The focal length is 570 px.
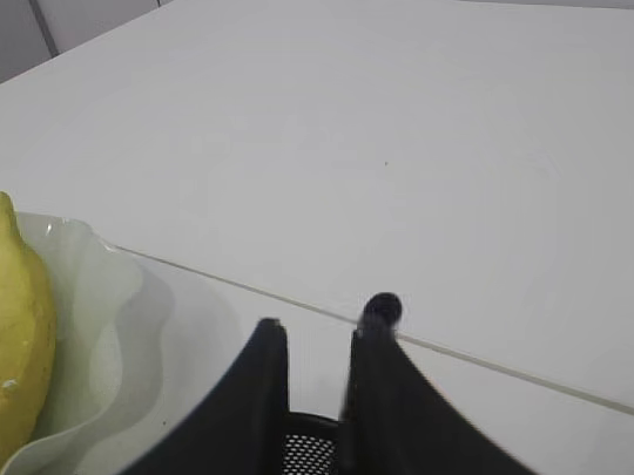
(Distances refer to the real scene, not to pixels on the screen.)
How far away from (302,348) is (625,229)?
22.3 centimetres

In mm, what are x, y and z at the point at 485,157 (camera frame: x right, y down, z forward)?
(135, -64, 458)

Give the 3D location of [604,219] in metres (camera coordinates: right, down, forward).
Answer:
(0.190, -0.012, 0.383)

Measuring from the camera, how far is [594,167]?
0.430m

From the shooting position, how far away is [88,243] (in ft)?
1.120

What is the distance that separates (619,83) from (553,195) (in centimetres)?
19.7

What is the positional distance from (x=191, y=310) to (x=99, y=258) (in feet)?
0.211

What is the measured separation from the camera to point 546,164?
44.1 centimetres

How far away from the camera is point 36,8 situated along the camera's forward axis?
4.293ft

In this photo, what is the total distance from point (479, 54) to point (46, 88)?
1.658 ft

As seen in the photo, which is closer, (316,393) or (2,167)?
(316,393)

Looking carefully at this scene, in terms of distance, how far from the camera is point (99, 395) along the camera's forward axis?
0.274 m

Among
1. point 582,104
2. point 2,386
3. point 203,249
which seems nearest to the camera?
point 2,386

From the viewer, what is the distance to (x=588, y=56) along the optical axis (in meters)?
0.580

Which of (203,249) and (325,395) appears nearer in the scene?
(325,395)

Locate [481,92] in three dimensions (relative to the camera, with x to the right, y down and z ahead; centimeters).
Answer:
(15.8, -14.0, 54.8)

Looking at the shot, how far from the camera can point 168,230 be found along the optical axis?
432mm

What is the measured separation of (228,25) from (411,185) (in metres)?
0.487

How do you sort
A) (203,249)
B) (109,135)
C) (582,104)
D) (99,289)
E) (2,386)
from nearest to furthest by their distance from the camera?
1. (2,386)
2. (99,289)
3. (203,249)
4. (582,104)
5. (109,135)

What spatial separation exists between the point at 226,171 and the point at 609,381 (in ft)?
1.069

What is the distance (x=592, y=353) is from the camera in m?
0.302

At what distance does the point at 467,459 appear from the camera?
71mm

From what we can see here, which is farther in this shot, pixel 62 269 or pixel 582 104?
pixel 582 104
